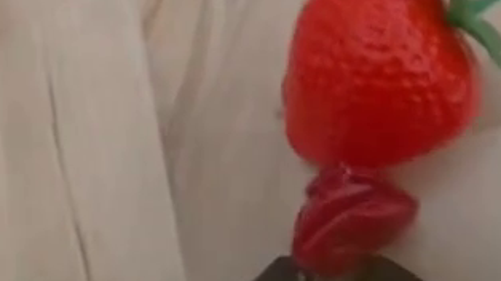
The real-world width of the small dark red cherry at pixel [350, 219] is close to 0.022 meters.
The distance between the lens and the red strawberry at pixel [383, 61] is 0.082 meters.
